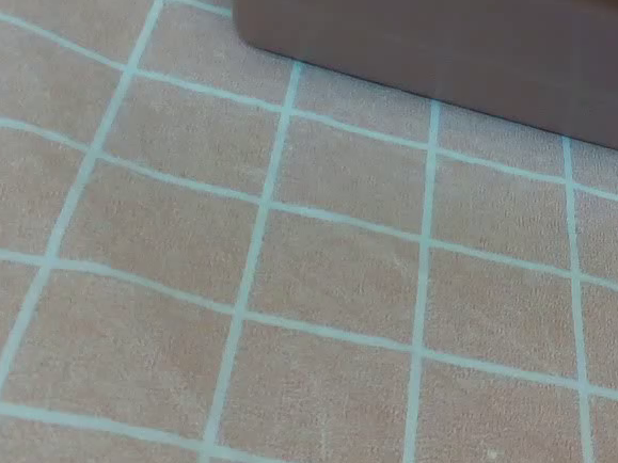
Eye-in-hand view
Distance of the spot at pixel (x=479, y=161) relative to the spot at pixel (x=64, y=232) (cm)? Round it.
roughly 13cm
How far back from the lens is the spot at pixel (x=522, y=217) (cm)? Round it.
roughly 29cm
Distance, the spot at pixel (x=154, y=201) to the spot at pixel (x=522, y=217) (cm)? Round it.
roughly 11cm
When you look at this photo, can you tell me which of the two, the spot at pixel (x=154, y=201) or the spot at pixel (x=479, y=161), is positioned farther away from the camera that took it?
the spot at pixel (x=479, y=161)
Estimate depth: the spot at pixel (x=462, y=240). I need it in cm. Round it.
roughly 28cm
